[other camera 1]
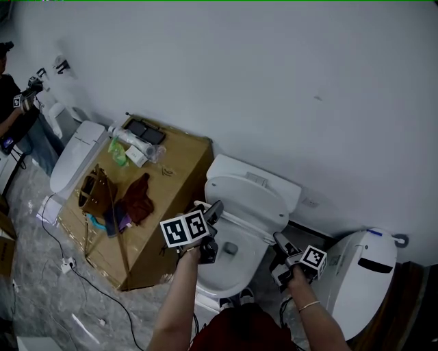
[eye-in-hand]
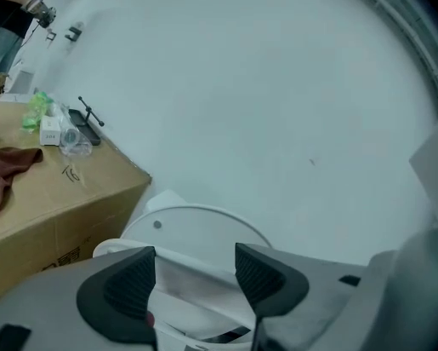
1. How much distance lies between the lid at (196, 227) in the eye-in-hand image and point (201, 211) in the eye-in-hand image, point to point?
2.8 cm
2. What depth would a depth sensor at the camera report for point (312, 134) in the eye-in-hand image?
37.3 cm
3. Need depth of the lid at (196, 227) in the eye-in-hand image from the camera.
19.6 cm
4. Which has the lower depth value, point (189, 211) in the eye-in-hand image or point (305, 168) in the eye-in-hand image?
Point (189, 211) in the eye-in-hand image
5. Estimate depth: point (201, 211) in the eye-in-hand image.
19.5 cm
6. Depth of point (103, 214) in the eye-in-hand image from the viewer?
25.2 cm
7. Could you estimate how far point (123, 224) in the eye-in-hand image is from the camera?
41.6 cm
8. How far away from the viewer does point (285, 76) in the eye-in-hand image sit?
35.2 cm
